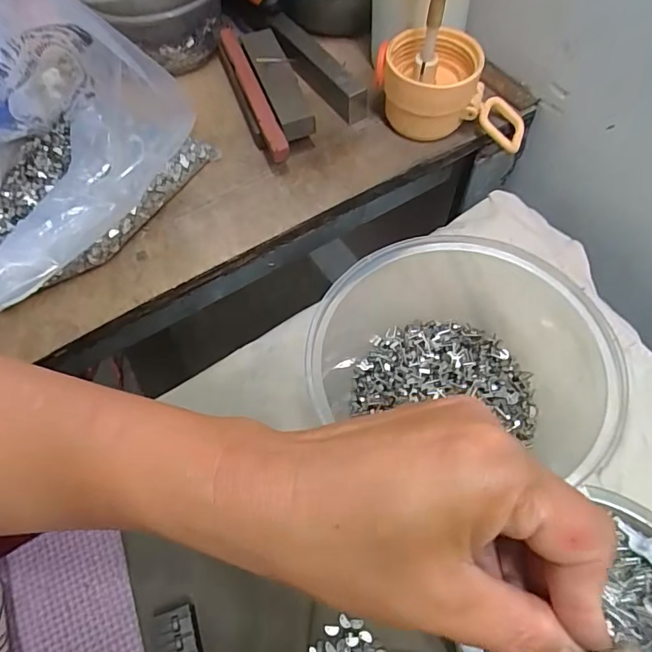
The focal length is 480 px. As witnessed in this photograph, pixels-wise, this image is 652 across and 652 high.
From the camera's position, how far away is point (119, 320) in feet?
0.990

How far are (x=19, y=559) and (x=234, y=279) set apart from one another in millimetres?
210

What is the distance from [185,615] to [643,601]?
0.216m

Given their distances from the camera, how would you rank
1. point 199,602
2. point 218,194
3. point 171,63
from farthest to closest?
point 171,63 > point 218,194 > point 199,602

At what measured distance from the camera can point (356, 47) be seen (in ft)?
1.373

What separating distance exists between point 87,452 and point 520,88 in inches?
15.08

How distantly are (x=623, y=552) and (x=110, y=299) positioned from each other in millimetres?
315

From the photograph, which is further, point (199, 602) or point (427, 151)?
point (427, 151)

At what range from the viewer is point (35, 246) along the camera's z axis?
24.9 cm

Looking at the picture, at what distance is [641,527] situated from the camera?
237mm

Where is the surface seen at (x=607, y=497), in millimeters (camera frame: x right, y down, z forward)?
(140, 85, 241)

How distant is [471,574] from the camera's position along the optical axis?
0.136m

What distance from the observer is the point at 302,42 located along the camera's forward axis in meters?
0.370

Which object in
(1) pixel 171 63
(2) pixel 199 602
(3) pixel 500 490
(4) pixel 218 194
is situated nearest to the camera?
(3) pixel 500 490

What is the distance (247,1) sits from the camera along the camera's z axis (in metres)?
0.393

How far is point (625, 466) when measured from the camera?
0.873 ft

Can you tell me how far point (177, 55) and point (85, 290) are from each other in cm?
21.2

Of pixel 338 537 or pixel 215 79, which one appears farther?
pixel 215 79

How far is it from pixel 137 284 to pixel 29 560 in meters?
0.163

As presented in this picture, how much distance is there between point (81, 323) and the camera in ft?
0.966

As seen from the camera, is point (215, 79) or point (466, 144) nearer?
point (466, 144)

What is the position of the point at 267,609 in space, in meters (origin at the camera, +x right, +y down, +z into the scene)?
(-0.029, 0.140, 0.239)

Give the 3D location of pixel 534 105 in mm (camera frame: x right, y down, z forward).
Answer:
(155, -164, 360)
